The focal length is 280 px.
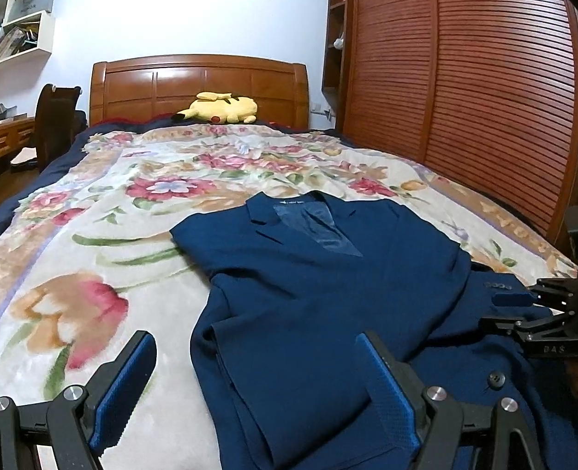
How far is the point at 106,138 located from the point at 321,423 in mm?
1452

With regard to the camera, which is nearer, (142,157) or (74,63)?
(142,157)

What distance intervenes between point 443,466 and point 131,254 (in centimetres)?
37.3

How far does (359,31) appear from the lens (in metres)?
1.349

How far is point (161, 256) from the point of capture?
333 mm

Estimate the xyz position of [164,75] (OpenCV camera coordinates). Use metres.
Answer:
(-0.713, -0.991, 1.421)

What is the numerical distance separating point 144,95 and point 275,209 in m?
1.457

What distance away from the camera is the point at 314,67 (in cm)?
182.9

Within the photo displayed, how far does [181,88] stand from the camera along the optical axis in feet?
4.844

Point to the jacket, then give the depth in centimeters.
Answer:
[308,302], 25.2 centimeters

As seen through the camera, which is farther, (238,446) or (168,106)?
(168,106)

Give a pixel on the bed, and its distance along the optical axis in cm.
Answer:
(86,274), 27.3 cm

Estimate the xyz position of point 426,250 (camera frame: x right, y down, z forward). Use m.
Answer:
(0.213, 0.019, 0.402)

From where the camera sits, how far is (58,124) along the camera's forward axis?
2.851ft

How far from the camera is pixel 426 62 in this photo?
3.224 feet

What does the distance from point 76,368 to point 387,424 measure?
22.8cm

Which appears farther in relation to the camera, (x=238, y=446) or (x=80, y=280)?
(x=80, y=280)

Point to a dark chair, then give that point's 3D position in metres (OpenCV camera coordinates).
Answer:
(54,117), at (-0.938, -0.524, 0.805)

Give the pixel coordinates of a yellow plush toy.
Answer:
(220,108)

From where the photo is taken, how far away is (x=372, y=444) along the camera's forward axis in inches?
5.51

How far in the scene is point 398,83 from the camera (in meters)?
1.179
